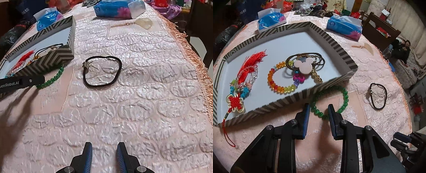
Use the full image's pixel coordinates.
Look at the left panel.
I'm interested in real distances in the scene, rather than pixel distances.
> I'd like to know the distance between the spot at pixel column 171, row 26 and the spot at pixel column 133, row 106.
Roughly 24.3 cm in a straight line.
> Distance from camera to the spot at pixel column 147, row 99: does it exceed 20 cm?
No
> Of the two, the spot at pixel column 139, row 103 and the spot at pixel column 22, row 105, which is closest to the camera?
The spot at pixel column 139, row 103, by the look of it.
